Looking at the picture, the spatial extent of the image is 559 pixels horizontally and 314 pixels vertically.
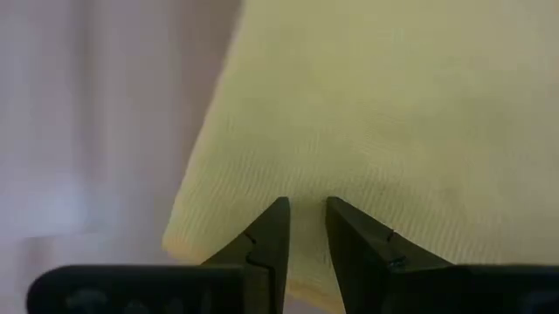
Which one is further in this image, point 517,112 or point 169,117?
point 169,117

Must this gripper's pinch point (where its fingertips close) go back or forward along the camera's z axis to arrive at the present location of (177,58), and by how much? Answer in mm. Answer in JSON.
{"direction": "forward", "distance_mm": 26}

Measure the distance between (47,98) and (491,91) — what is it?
0.679 feet

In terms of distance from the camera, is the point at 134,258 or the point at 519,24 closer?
the point at 519,24

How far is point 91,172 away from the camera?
0.14m

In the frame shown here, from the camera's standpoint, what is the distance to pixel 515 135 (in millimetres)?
100

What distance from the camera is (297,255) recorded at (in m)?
0.06

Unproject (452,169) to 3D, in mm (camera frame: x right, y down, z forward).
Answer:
(63, 4, 103)

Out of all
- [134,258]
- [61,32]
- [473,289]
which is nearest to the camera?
[473,289]

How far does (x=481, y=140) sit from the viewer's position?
10.2 centimetres

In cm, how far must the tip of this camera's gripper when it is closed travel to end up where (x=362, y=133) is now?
3.5

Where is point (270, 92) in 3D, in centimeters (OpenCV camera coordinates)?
(-0.4, -2.8, 11.9)

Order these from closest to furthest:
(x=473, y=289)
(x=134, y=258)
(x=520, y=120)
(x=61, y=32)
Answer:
(x=473, y=289)
(x=520, y=120)
(x=134, y=258)
(x=61, y=32)

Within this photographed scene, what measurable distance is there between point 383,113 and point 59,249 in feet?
0.53

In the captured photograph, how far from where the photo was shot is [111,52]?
5.66 inches

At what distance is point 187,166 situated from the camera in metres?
0.13

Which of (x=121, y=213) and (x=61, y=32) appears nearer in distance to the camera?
(x=121, y=213)

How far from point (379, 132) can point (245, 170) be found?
0.06 m

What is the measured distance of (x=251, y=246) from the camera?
0.216ft

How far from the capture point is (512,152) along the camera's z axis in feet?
0.33

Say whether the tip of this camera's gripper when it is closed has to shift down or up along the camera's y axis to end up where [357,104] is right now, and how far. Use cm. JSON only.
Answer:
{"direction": "up", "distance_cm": 4.0}

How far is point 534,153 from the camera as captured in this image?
9.9 cm

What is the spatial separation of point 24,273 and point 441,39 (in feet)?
0.71

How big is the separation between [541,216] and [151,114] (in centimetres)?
16.1

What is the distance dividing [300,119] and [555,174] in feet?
0.30

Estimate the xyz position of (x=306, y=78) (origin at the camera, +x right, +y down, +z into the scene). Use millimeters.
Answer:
(11, -33, 117)

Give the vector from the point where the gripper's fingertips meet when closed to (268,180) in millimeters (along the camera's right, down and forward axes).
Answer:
(-15, -10, 4)
